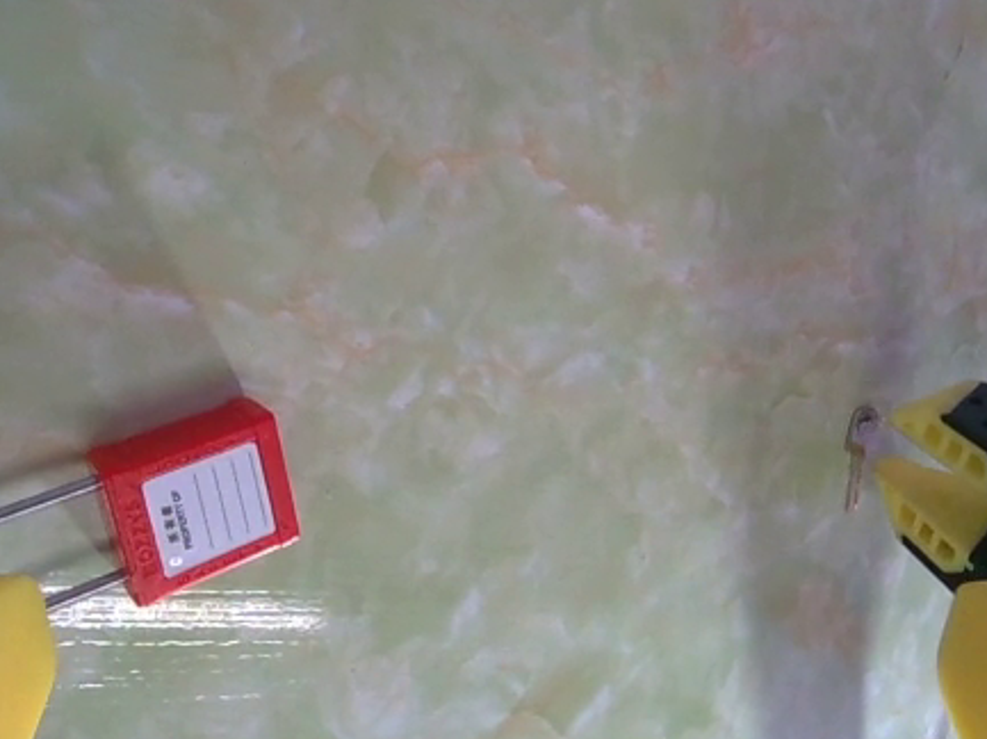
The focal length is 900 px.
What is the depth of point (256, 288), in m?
0.25
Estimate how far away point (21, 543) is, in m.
0.22
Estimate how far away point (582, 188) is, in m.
0.32
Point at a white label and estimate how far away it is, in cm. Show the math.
Pixel: (206, 505)
Opposite edges: (153, 530), (266, 488)
Span in the image = √((266 - 153)² + (530 - 488)²) = 121 px
Physical span ≈ 3.0 cm
Depth = focal length · physical span / span in the image = 900 · 3.0 / 121 = 22.3 cm
